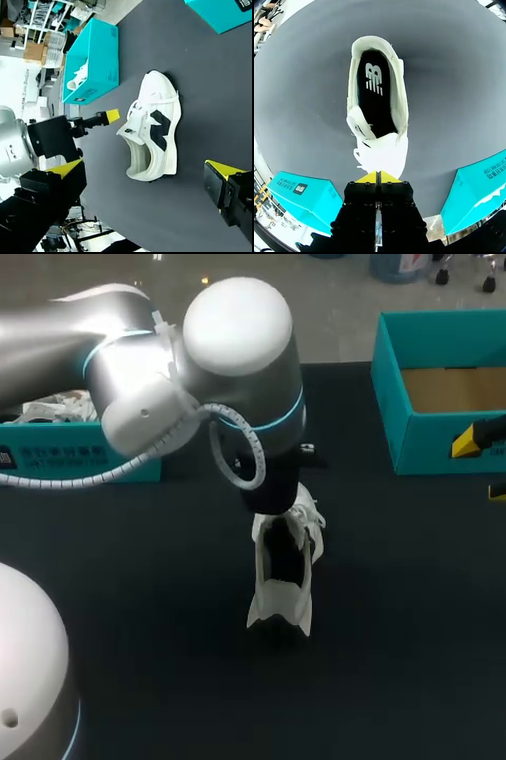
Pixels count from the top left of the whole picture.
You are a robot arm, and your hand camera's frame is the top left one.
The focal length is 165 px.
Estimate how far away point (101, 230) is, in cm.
160.6
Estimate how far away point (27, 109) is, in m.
3.35
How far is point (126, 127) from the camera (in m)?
0.37
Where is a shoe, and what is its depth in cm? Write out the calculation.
Pixel: (155, 126)
Endpoints: (144, 182), (153, 70)
Size in pixels = sqrt((153 - 144)**2 + (182 - 70)**2) = 112 px
Physical size ~ 28.8 cm
Distance = focal length * physical size / size in pixels = 165 * 28.8 / 112 = 42.4 cm
